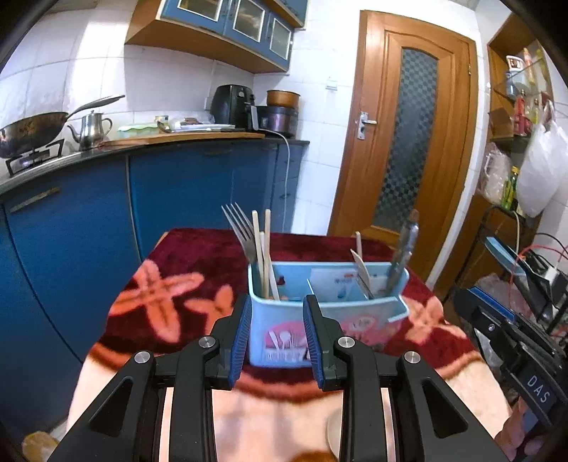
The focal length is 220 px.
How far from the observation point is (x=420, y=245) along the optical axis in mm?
1317

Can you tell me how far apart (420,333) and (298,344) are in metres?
0.224

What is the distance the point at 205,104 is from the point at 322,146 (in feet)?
2.781

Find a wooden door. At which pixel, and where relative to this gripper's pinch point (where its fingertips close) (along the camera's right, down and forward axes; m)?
(408,135), offset (0.806, -0.704, 0.941)

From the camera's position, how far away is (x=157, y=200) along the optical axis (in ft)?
1.978

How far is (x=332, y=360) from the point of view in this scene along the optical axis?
2.81 inches

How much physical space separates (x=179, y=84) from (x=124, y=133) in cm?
48.4

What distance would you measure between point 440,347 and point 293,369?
0.238 meters

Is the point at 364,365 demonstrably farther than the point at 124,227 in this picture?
No

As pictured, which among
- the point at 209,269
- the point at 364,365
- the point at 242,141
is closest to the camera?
the point at 364,365

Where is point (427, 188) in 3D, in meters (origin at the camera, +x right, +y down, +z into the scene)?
(0.962, -0.352, 1.156)

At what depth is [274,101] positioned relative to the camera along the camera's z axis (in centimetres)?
120.1

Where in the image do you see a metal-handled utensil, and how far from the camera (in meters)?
[403, 252], 0.240 meters

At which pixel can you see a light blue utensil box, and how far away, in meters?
[284,331], 0.194 meters

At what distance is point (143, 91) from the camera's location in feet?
2.433

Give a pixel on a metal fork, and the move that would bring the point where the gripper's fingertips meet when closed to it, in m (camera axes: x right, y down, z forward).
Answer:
(240,227), offset (-0.038, -0.049, 0.079)

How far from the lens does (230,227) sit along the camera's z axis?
1.019m

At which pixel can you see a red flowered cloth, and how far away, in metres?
(178,270), 0.349 metres

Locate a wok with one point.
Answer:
(28, 132)

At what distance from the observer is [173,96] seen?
2.982 ft

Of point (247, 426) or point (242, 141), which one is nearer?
point (247, 426)

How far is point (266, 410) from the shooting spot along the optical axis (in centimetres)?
17.5

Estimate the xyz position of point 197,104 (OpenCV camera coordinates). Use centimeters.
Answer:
(-49.7, -84.5, 108.0)
